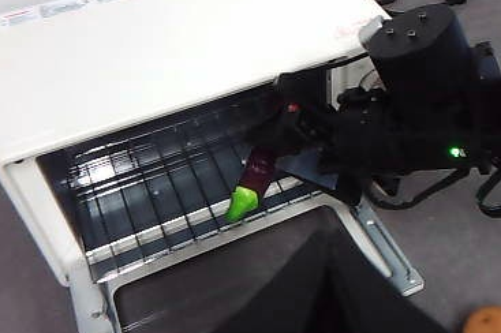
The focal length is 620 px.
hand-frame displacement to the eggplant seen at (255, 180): 2.6 inches left; 6.8 inches down; 15.9 inches forward.
